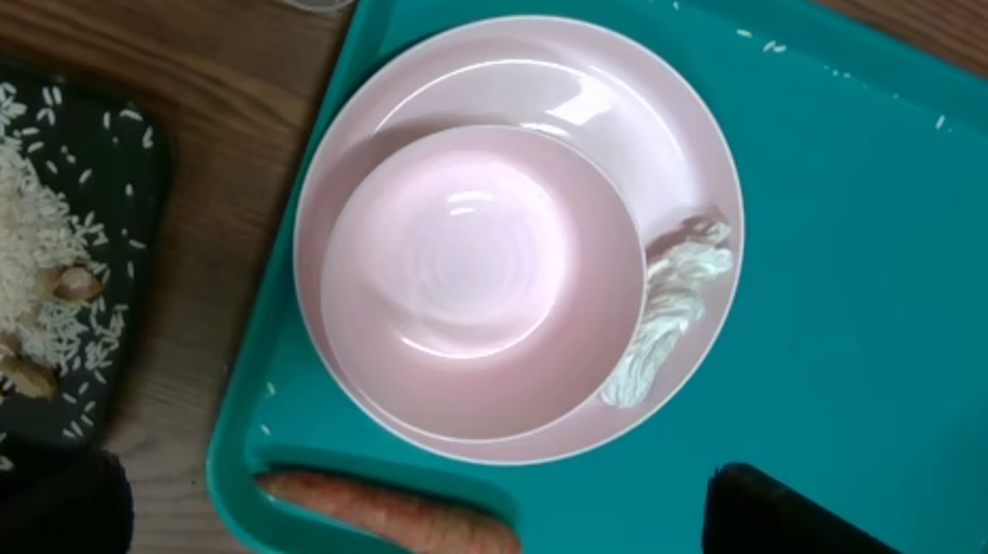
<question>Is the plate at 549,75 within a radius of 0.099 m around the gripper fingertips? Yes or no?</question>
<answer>No</answer>
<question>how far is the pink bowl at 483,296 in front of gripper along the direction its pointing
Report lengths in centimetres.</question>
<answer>18.5 cm</answer>
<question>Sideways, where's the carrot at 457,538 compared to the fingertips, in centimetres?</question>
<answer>Right by 1.7 cm</answer>
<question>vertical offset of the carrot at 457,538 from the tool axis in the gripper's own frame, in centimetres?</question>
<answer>Down by 17.7 cm</answer>
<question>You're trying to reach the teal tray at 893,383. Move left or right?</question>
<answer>Right</answer>
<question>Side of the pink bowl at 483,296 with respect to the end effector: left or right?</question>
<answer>Right</answer>
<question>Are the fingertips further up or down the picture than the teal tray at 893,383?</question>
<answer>Down</answer>
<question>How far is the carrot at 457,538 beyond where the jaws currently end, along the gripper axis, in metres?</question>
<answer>0.145 m</answer>
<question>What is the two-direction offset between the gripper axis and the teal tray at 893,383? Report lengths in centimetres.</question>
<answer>Right by 23.2 cm, down by 13.5 cm</answer>
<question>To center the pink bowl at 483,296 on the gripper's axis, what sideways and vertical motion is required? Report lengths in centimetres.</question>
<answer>Right by 2.7 cm, down by 7.7 cm</answer>
